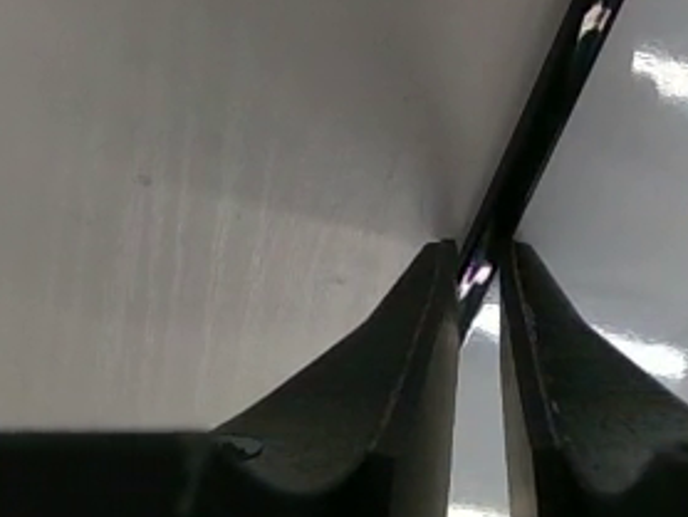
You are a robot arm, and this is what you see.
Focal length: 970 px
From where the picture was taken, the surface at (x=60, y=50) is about 5.7 inches away.
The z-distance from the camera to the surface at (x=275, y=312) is 6.6 inches.
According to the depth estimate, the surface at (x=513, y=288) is 5.1 inches from the camera.
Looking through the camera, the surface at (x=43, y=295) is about 6.8 inches away.
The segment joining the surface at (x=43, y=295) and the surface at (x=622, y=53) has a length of 4.1 inches.
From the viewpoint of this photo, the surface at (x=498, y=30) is 5.1 inches away.
